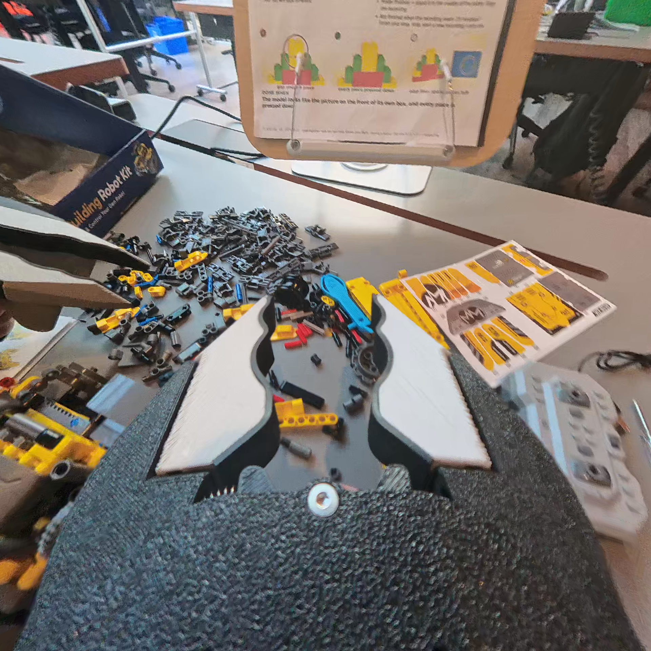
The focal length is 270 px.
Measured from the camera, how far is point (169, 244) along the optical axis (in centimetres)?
35.2

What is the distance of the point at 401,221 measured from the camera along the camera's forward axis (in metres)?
0.378

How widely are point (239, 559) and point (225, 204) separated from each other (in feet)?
1.461

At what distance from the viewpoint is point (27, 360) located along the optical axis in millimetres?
251

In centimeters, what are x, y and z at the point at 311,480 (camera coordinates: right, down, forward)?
(-1.0, 10.9, 19.2)

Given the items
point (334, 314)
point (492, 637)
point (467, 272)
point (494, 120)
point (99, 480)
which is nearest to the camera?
point (492, 637)

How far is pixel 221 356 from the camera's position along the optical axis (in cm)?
9.3

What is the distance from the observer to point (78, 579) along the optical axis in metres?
0.045

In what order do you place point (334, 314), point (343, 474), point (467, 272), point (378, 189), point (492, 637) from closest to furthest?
point (492, 637)
point (343, 474)
point (334, 314)
point (467, 272)
point (378, 189)

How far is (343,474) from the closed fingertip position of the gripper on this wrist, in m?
0.128

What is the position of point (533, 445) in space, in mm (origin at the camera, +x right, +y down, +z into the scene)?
(50, 29, 66)

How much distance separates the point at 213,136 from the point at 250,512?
0.692 meters

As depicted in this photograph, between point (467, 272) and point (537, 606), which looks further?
point (467, 272)

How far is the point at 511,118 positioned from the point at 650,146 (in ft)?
5.274

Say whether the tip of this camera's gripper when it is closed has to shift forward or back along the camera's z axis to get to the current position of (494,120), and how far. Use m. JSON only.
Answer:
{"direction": "forward", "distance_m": 0.180}

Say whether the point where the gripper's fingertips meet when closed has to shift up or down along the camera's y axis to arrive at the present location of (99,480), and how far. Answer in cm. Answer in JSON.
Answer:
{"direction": "down", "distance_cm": 4.7}

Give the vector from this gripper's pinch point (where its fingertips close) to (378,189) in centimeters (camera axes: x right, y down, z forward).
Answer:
(8.4, -19.9, 27.5)

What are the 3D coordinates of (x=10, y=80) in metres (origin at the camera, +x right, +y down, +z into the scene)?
(-0.298, -0.231, 0.258)

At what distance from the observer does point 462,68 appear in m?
0.316

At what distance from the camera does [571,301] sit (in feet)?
0.944

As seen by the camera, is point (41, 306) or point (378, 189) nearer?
point (41, 306)

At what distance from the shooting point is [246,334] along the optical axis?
10.4 cm

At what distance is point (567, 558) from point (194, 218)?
1.440ft

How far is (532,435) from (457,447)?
0.069ft

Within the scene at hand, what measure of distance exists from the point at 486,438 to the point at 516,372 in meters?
0.176

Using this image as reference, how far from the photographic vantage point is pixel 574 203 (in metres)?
0.399

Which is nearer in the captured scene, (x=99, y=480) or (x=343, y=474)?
(x=99, y=480)
